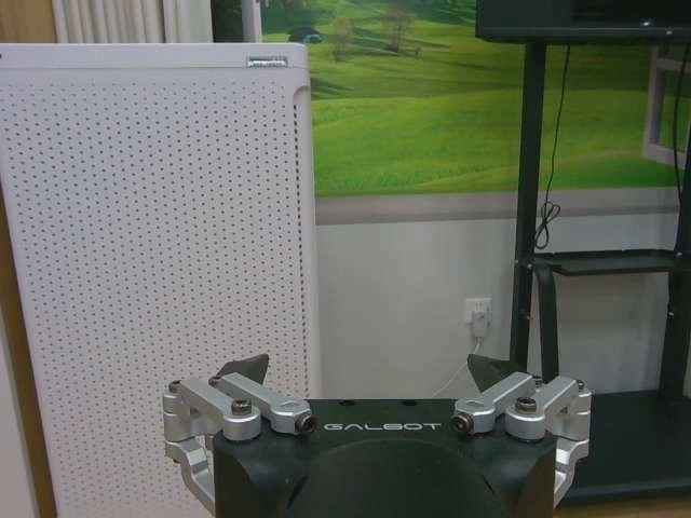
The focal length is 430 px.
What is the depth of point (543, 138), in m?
1.304
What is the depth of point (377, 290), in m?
1.371
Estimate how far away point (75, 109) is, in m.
0.724
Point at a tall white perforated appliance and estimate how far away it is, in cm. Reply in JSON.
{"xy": [151, 270], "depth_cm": 78.7}
